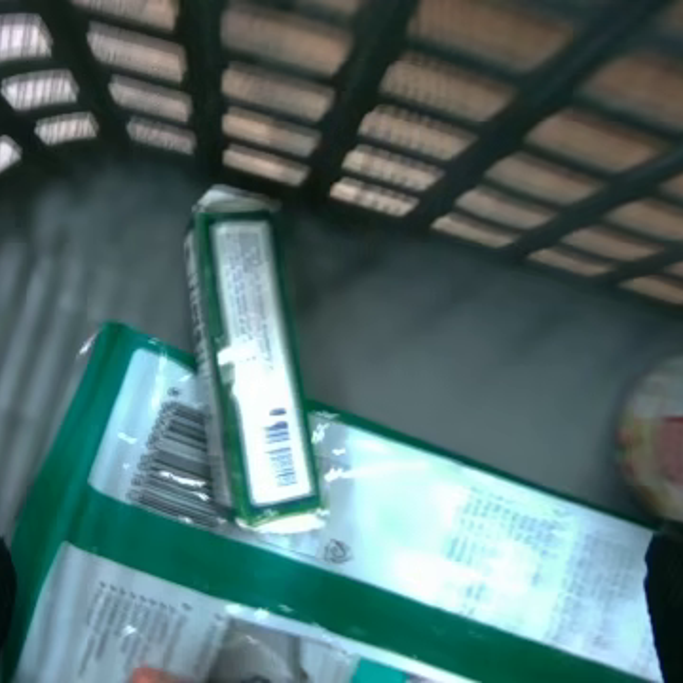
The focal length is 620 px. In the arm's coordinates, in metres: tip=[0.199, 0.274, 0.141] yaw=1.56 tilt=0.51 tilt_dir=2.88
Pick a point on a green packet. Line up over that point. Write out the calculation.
Green packet: at (264, 475)
Going straight down, the gripper lands at: (289, 470)
Gap right in the image: about -0.007 m
Gap up in the image: about -0.001 m
Image right, in the arm's axes = (cos(yaw), sin(yaw)) = (cos(1.56), sin(1.56)) = (0.011, 1.000)
Image up, in the arm's axes = (-sin(yaw), cos(yaw)) = (-1.000, 0.011)
Move = gap right * image right + gap up * image up = -0.007 * (0.011, 1.000) + (-0.001) * (-1.000, 0.011) = (0.001, -0.007) m
Target = tip + move = (0.199, 0.274) + (0.001, -0.007) = (0.200, 0.267) m
Length of the move = sqrt(0.001^2 + (-0.007)^2) = 0.007 m
Already lined up (within 0.02 m)? 0.007 < 0.02, so yes
